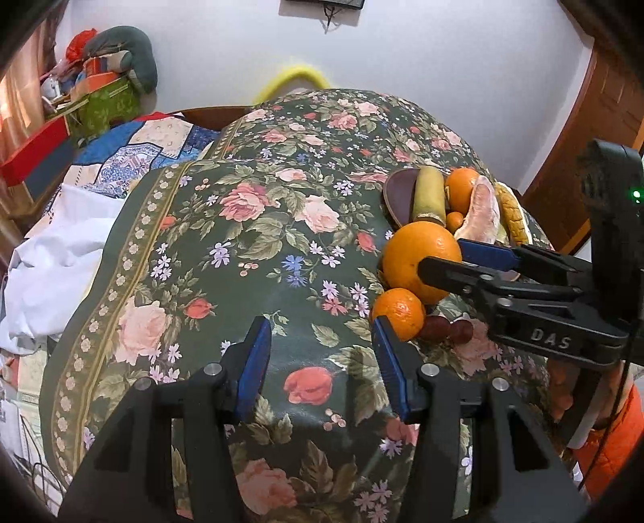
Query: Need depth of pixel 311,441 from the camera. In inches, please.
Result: ~4.2 inches
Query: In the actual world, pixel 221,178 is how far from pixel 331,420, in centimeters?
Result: ~24.6 centimeters
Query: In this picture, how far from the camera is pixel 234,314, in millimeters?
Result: ~146 millimeters
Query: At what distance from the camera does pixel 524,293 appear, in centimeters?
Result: ~9.4 centimeters
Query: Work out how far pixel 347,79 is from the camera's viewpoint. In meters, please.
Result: ~1.130 meters
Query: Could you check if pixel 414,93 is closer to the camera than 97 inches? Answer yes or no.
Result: yes
